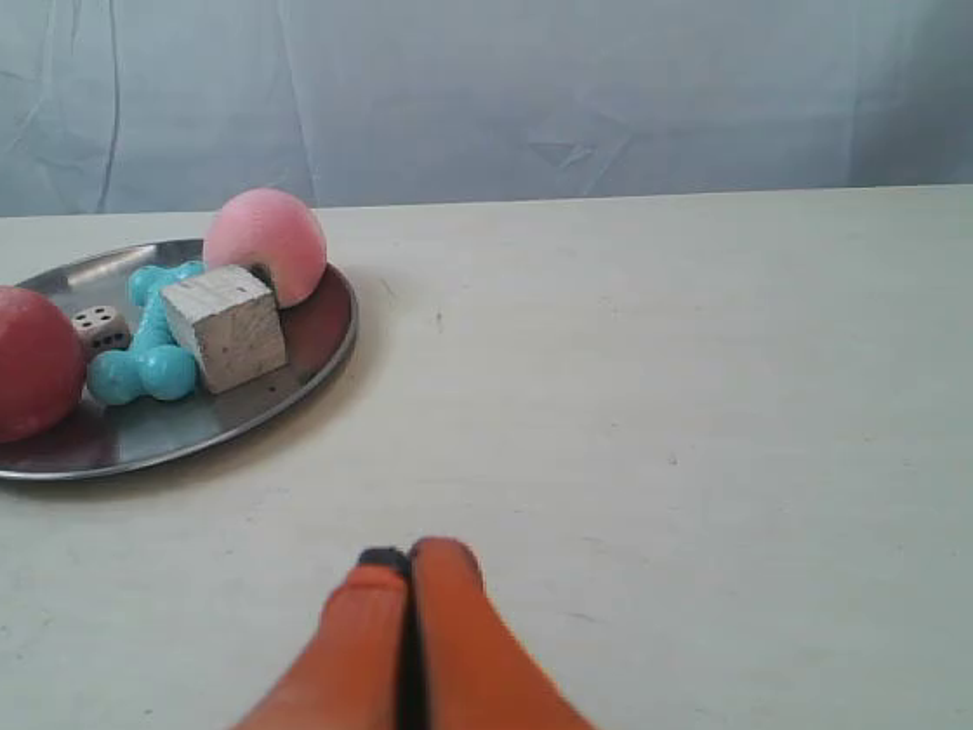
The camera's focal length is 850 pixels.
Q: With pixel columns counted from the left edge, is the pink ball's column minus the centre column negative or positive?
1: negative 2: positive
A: 1
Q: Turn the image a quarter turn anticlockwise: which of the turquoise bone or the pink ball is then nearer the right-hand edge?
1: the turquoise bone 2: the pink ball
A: 1
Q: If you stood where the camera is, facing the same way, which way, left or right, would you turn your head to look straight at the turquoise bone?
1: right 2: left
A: 2
